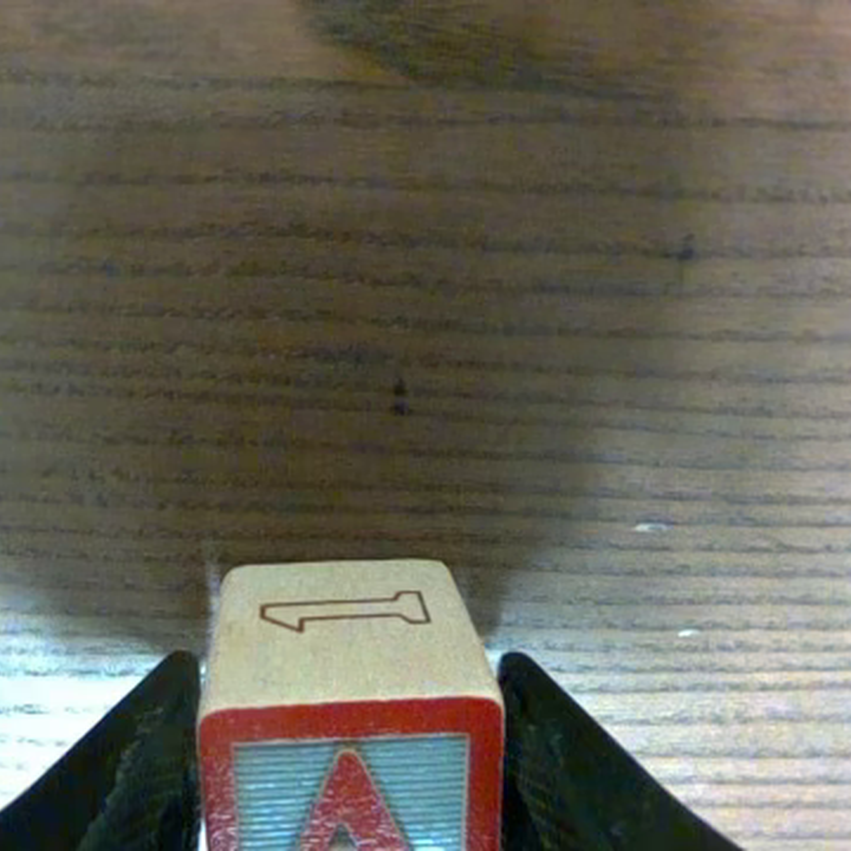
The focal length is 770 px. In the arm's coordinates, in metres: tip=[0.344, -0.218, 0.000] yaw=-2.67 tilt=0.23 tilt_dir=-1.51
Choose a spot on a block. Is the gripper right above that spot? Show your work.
Block: pixel (351, 698)
Where the gripper would land: (332, 698)
Error right in the image: about 0.000 m
Error up in the image: about 0.013 m
Image right, in the arm's axes = (cos(yaw), sin(yaw)) = (cos(-2.67), sin(-2.67)) = (-0.891, -0.454)
Image up, in the arm's axes = (-sin(yaw), cos(yaw)) = (0.454, -0.891)
Move = error right * image right + error up * image up = 0.000 * (-0.891, -0.454) + 0.013 * (0.454, -0.891) = (0.006, -0.012) m
Goal = tip + move = (0.344, -0.218) + (0.006, -0.012) = (0.350, -0.230) m
Length of the move = sqrt(0.006^2 + (-0.012)^2) = 0.013 m
Lined up (within 0.02 m)? 0.013 < 0.02, so yes
